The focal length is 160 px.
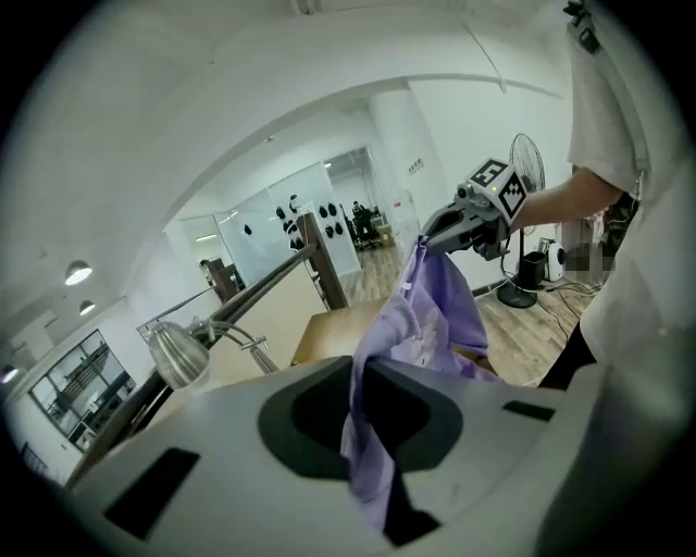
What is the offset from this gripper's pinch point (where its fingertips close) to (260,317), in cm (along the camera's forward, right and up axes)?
(37.9, -30.6, -8.1)

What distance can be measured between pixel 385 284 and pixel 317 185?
7.714 feet

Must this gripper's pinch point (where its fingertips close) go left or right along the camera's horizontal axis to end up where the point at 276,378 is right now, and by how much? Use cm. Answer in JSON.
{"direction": "left", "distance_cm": 4.6}

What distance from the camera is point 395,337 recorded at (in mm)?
110

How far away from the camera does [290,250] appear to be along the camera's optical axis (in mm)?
3516

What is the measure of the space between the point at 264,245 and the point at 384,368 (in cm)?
404.8

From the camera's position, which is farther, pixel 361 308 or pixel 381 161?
pixel 381 161

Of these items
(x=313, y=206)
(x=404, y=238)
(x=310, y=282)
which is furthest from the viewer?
(x=313, y=206)

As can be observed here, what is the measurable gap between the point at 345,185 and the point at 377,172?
1.103 metres

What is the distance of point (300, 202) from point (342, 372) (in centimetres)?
360.5

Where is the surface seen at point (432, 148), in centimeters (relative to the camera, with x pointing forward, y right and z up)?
(111.1, 69.1, 109.7)

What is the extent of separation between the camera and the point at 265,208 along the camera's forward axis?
10.593 feet

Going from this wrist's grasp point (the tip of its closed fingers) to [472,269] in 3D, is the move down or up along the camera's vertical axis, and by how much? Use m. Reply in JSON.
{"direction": "up", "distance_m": 0.125}

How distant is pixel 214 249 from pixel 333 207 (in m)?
2.661

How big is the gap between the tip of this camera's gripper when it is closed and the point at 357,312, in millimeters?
619

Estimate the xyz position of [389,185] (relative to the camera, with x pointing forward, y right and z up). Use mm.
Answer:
(2883, 737, 1751)

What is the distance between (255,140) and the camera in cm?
116.8

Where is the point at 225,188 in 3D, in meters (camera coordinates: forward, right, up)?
(2.905, -2.839, 1.978)

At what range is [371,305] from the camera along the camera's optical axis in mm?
737

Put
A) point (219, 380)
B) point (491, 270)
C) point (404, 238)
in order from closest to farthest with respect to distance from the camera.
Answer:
point (219, 380)
point (491, 270)
point (404, 238)

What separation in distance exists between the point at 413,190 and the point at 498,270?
1449 mm

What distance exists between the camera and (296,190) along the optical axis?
3066mm

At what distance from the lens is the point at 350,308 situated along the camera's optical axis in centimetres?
77.5

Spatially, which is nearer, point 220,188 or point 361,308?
point 361,308

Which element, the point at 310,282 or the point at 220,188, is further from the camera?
the point at 220,188

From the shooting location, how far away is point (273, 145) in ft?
8.432

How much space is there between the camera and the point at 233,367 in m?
0.331
